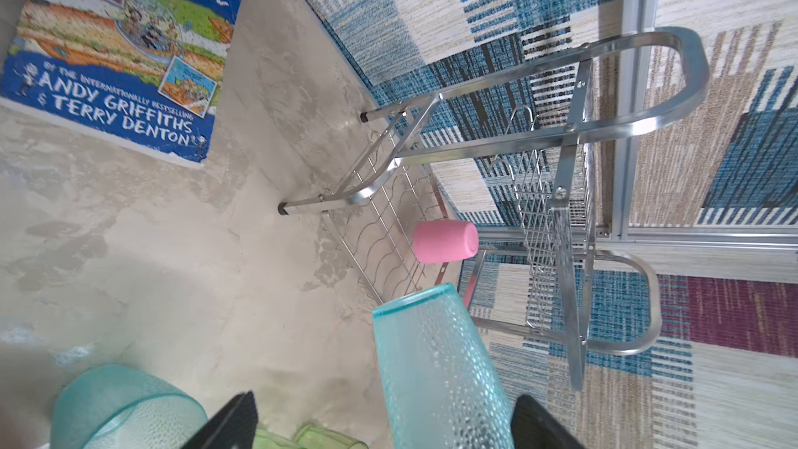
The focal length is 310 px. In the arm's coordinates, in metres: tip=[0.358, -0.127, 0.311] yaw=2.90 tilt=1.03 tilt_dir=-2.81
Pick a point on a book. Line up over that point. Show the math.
Book: pixel (116, 59)
Where the gripper would land: (98, 304)
Gap right in the image ≈ 0.002 m
Gap up in the image ≈ 0.190 m
Image right, in the arm's axes = (cos(yaw), sin(yaw)) = (cos(2.90), sin(2.90)) = (-0.971, 0.239)
Image up, in the arm's axes = (-sin(yaw), cos(yaw)) = (-0.239, -0.971)
Move = gap right * image right + gap up * image up = 0.002 * (-0.971, 0.239) + 0.190 * (-0.239, -0.971) = (-0.047, -0.184) m
Goal = tip + move = (0.358, -0.127) + (-0.047, -0.184) = (0.311, -0.311) m
Distance to move = sqrt((-0.047)^2 + (-0.184)^2) = 0.190 m
Lined up before the move (within 0.02 m)? 0.190 >= 0.02, so no
